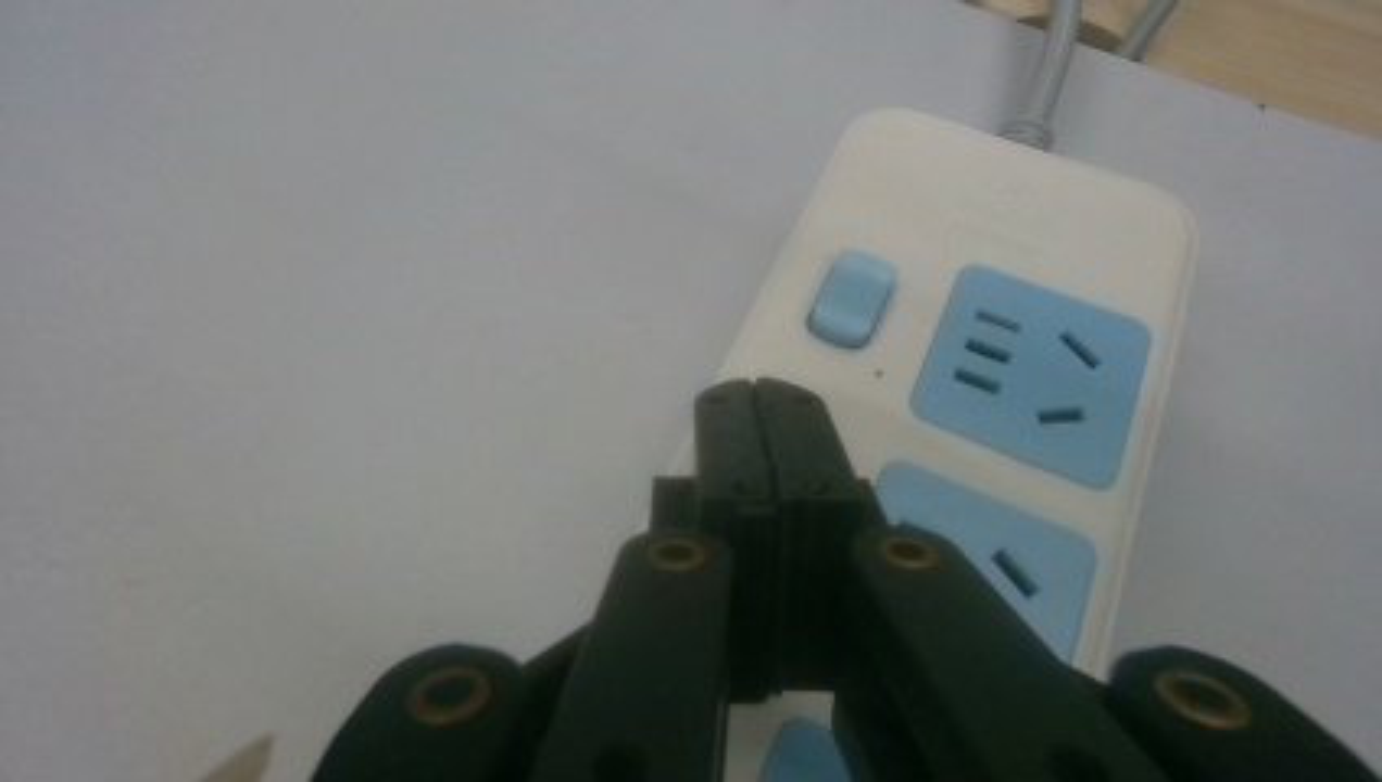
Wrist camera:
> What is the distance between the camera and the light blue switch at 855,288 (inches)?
5.2
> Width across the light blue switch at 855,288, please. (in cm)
1.1
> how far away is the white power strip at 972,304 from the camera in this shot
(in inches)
5.1
